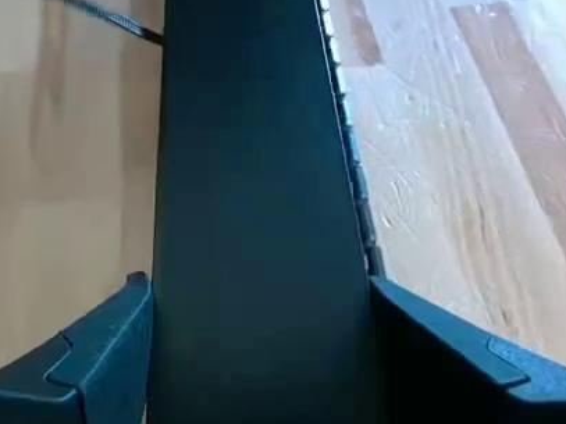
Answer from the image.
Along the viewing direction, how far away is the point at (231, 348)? In this image, the depth of the point at (231, 348) is roughly 8.8cm.
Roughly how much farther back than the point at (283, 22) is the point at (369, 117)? Seen from the camera, the point at (369, 117) lies further off than the point at (283, 22) by about 8.2cm.
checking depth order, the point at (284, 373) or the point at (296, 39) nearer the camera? Of the two, the point at (284, 373) and the point at (296, 39), the one nearest the camera is the point at (284, 373).
